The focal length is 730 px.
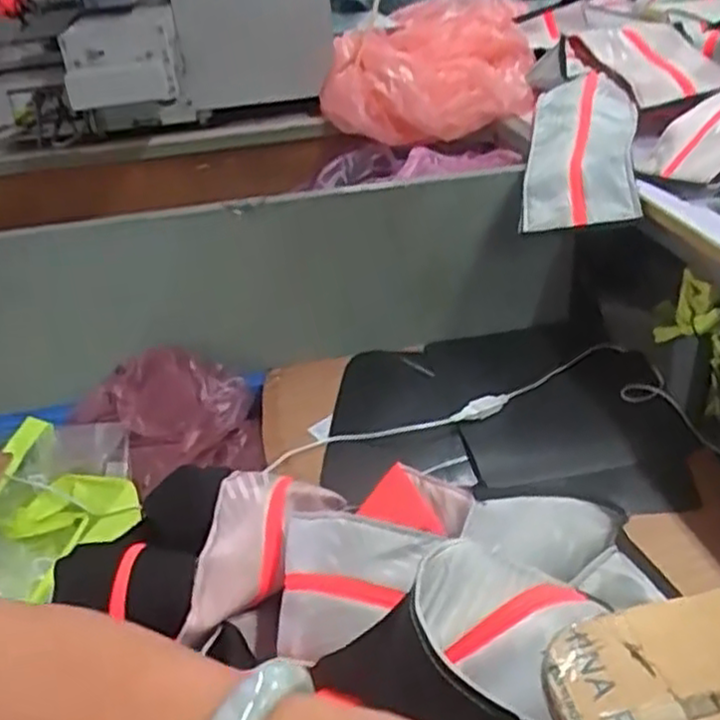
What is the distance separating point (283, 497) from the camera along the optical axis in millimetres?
698

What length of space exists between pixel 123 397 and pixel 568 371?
0.57m

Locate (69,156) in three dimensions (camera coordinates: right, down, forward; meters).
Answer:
(-0.444, -0.310, 1.117)

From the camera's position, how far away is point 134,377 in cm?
91.1

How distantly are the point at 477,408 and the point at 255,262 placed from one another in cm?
39.4

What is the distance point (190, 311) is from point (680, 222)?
2.307ft

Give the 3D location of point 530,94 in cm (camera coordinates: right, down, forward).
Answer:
(28.1, -43.7, 120.8)

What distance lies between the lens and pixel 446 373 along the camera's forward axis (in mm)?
1021

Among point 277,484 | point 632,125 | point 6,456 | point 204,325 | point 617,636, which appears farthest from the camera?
point 204,325

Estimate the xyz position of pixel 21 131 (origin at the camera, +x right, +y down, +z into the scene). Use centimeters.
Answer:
(-58.1, -39.1, 125.6)

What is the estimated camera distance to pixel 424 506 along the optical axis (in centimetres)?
68.1

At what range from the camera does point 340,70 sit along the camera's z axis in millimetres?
1309

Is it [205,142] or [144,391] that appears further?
[205,142]

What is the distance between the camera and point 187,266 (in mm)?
1031

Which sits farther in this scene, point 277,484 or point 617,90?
point 617,90

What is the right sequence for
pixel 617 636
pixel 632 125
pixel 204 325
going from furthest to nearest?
pixel 204 325
pixel 632 125
pixel 617 636

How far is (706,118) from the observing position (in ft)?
2.95

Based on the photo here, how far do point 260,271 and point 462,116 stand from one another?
20.61 inches

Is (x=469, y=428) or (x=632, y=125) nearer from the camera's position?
(x=469, y=428)

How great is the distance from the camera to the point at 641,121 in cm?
98.7

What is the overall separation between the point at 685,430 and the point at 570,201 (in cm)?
31.0

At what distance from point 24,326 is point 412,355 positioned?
0.60m

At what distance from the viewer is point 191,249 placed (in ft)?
3.25
